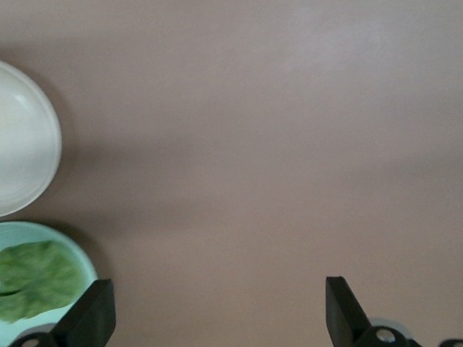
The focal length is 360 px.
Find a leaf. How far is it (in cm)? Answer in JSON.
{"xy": [40, 275], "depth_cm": 47.4}
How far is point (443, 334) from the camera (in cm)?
57.4
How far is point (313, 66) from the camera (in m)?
0.48
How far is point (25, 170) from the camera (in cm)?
45.6
